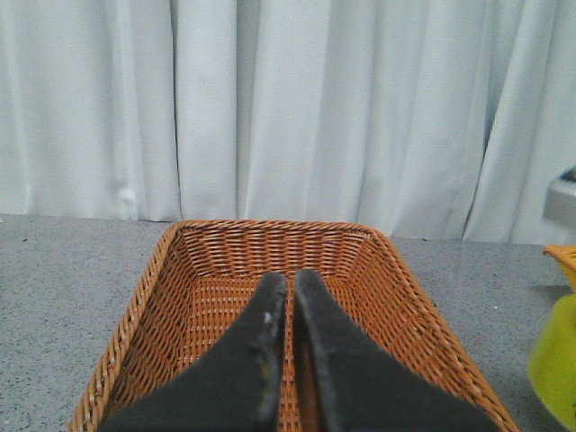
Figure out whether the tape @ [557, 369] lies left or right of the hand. Right.
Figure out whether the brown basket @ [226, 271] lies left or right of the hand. Left.
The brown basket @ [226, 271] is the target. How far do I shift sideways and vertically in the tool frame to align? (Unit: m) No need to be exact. Left by 0.06m and down by 0.18m.
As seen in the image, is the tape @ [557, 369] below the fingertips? Yes.
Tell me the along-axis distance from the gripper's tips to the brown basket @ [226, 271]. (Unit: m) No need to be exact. 0.34m.
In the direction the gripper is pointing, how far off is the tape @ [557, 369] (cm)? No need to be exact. 13cm.
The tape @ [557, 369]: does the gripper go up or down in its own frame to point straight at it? Down.
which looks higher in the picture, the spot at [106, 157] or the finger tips The spot at [106, 157].
